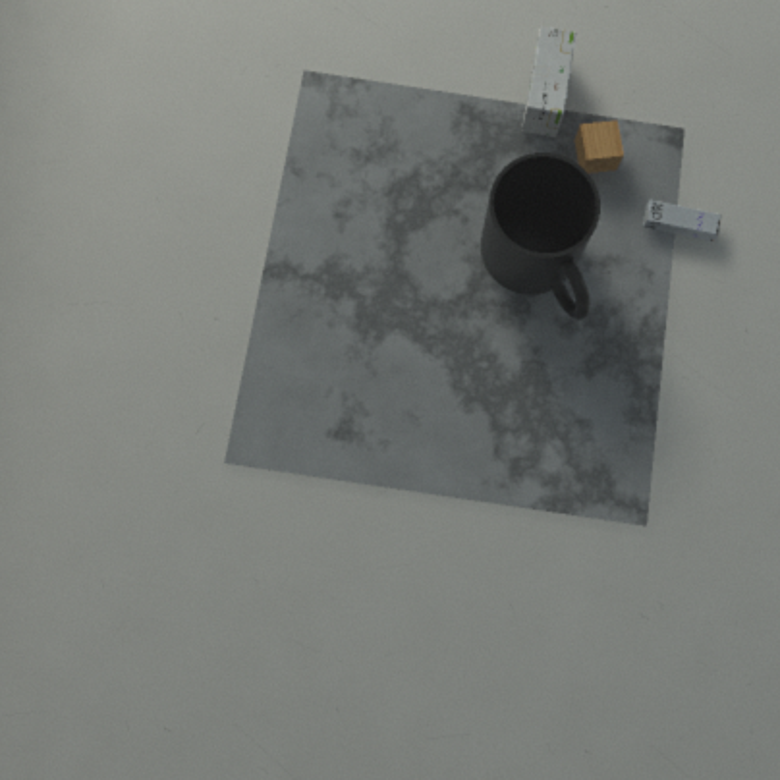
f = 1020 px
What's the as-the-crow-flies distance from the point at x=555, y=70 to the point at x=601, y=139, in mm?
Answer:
62 mm
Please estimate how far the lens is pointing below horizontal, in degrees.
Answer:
80 deg
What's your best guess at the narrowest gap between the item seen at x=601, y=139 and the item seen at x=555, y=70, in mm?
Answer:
14 mm
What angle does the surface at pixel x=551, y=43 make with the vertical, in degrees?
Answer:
89 deg
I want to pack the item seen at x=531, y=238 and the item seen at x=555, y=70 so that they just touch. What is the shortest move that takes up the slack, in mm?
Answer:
55 mm
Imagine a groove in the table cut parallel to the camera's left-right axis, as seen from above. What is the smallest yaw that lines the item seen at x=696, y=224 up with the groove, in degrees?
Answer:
12 deg
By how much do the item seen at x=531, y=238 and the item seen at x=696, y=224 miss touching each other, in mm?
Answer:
51 mm
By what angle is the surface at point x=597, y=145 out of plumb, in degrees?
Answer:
90 deg
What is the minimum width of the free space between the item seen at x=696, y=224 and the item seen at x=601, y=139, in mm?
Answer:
36 mm
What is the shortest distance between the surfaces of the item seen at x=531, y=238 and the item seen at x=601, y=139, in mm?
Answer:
34 mm
